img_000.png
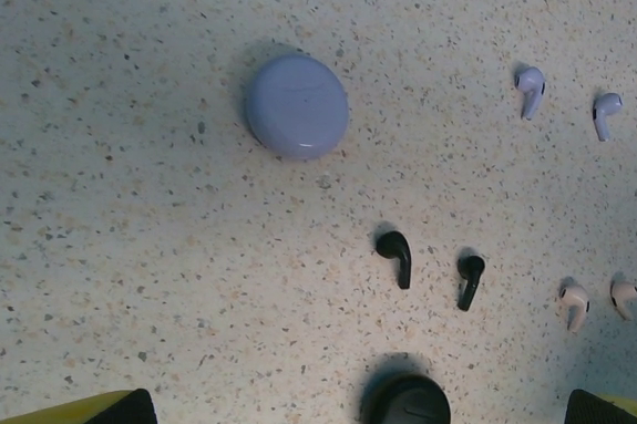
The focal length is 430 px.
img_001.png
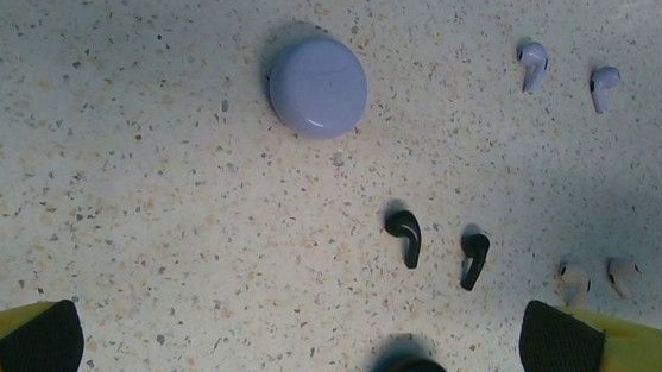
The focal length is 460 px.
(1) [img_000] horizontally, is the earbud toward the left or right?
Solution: right
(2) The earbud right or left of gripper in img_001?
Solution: right
